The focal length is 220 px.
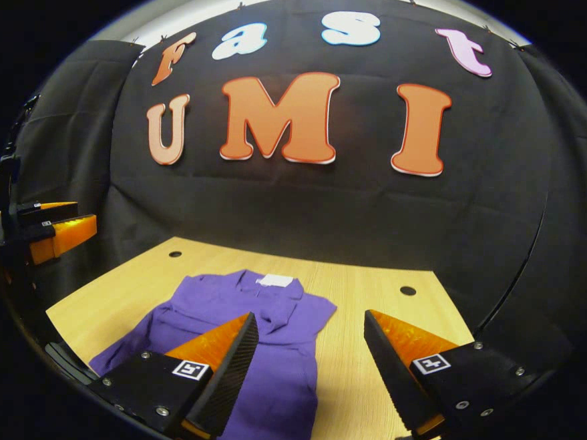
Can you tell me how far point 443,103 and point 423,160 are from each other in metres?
0.214

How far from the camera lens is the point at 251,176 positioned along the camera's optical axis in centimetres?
65.8

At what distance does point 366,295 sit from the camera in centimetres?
55.7

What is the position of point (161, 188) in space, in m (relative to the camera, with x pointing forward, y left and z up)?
(0.773, 0.556, 0.152)

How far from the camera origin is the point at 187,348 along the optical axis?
0.289 ft

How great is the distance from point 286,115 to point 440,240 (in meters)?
0.656

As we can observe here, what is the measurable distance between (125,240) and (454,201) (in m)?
1.363

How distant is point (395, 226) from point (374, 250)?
4.81 inches

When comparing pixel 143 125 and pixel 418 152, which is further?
pixel 143 125

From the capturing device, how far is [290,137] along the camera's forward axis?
22.25 inches

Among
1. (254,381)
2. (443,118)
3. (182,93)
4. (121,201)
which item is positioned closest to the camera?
(254,381)

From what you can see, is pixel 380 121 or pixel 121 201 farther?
pixel 121 201

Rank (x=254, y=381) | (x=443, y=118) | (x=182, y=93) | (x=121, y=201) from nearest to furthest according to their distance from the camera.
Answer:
(x=254, y=381) → (x=443, y=118) → (x=182, y=93) → (x=121, y=201)

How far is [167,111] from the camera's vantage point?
0.614m

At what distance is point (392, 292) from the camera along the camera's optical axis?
567 millimetres

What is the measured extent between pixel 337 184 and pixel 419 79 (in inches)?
17.63

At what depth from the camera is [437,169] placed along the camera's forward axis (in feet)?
1.623

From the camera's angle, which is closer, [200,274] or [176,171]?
[200,274]

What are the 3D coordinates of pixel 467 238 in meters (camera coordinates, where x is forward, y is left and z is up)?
(0.552, -0.590, -0.066)

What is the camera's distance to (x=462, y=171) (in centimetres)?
47.1

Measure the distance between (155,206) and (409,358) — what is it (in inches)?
40.68

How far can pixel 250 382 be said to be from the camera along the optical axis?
25.3 cm

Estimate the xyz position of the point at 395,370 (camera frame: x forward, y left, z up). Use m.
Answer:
(0.069, -0.047, -0.082)
